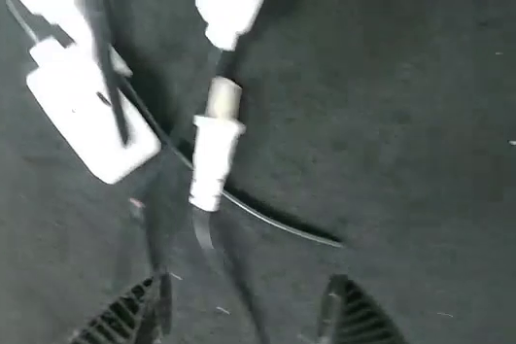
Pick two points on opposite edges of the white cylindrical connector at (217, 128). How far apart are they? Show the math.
Actual span ≈ 5.6 cm
Edges: (193, 203), (233, 83)
Span in pixels = sqrt((233 - 193)^2 + (203 - 83)^2) = 126 px
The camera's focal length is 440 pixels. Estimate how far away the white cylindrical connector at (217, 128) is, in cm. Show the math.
Distance from the camera = focal length * actual span / span in pixels = 440 * 5.6 / 126 = 19.6 cm
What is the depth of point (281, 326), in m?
0.228
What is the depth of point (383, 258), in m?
0.203
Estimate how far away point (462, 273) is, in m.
0.199
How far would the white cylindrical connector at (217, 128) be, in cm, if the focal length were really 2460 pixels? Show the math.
Distance from the camera = focal length * actual span / span in pixels = 2460 * 5.6 / 126 = 109.3 cm
